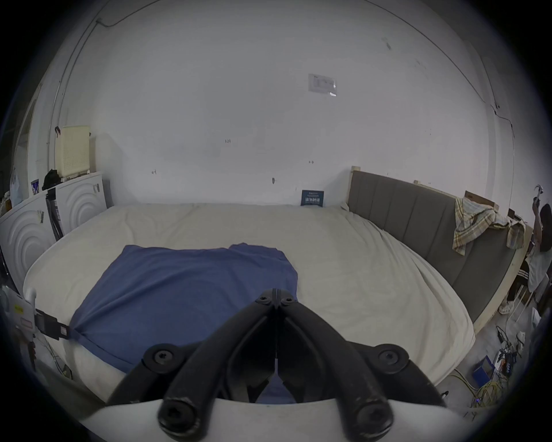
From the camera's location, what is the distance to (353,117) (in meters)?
1.024

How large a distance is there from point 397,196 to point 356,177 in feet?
1.453

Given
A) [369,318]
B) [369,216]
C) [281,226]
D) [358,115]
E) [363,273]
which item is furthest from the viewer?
[358,115]

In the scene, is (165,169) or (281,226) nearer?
(281,226)

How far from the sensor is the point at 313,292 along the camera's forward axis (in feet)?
1.358

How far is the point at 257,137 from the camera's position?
1051 millimetres

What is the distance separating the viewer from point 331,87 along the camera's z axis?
928 mm

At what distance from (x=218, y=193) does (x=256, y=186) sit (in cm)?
29.5

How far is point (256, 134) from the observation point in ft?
3.424

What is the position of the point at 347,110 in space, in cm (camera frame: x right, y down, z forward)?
(55.7, -86.6, 100.2)

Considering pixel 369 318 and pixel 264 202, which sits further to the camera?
pixel 264 202

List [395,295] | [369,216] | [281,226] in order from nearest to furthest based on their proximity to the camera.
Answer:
[395,295], [281,226], [369,216]

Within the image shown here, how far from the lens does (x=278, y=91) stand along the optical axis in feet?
3.058

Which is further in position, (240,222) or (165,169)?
(165,169)

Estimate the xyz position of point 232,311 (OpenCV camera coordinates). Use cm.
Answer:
(-10.4, 21.6, 34.4)

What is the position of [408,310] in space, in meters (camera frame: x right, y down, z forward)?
(0.363, 0.245, 0.306)

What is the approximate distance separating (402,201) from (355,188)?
18.72 inches

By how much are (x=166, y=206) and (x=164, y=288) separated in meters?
0.867

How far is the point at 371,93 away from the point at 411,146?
0.653 metres

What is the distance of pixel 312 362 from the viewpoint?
0.051 metres

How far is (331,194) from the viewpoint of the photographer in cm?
124.5

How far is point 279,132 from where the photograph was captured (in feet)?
3.446

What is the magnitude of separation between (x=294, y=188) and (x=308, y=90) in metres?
0.769
